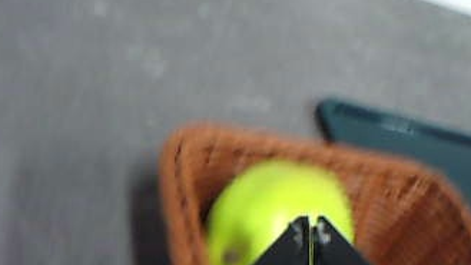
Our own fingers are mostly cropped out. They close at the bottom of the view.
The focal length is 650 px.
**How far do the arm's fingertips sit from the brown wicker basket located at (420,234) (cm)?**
About 29.8 cm

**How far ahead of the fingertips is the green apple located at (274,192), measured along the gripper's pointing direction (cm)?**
About 16.5 cm

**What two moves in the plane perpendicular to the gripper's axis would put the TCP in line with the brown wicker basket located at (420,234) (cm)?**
6.7 cm to the right, then 14.7 cm down

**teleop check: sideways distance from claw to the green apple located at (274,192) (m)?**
0.018 m to the left

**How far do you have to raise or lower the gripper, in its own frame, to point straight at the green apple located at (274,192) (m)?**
0.073 m down

